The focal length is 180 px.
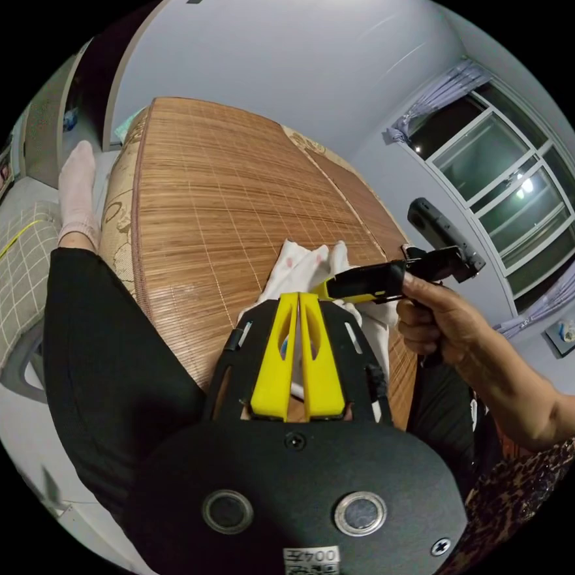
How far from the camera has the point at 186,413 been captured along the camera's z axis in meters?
0.200

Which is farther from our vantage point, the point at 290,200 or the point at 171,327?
the point at 290,200

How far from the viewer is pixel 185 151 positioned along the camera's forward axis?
48.5cm

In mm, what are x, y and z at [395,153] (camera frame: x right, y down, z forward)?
(1659, -2148, 2165)

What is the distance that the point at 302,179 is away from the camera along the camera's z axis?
81.4 centimetres

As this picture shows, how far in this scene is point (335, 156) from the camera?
5.270 feet

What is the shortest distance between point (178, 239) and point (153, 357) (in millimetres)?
240

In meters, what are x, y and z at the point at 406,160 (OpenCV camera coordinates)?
(1.790, -1.998, 2.086)

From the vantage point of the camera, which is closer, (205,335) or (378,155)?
(205,335)

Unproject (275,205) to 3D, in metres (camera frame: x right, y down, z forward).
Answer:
(-0.041, -0.274, 0.584)

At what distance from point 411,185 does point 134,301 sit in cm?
322.0

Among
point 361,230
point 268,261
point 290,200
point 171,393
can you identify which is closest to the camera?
point 171,393

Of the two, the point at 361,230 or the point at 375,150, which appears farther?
the point at 375,150

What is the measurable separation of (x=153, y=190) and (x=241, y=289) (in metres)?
0.341

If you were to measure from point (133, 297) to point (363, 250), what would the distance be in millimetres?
826

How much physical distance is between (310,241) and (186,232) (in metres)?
0.374

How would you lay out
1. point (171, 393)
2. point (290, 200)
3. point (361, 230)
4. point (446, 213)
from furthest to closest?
point (446, 213) → point (361, 230) → point (290, 200) → point (171, 393)

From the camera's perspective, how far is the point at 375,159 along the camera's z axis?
2.398 m

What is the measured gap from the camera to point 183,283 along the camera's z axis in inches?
12.18

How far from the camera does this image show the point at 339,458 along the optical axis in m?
0.039

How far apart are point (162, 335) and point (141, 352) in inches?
1.93

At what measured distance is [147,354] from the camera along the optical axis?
8.24 inches

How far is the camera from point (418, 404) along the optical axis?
496 mm
